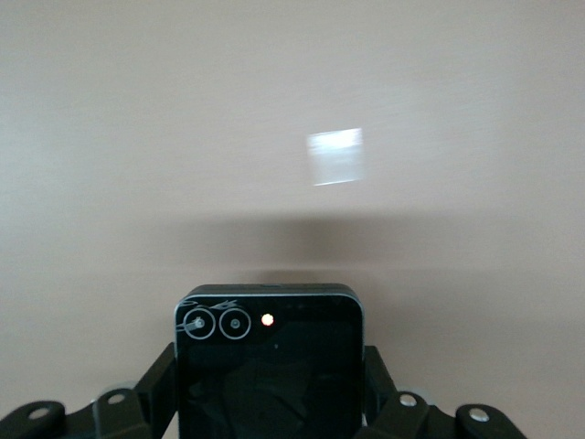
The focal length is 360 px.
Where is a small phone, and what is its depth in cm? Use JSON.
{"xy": [269, 354], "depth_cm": 13.1}
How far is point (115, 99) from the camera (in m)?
0.214
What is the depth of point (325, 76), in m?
0.202
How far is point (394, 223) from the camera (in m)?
0.208
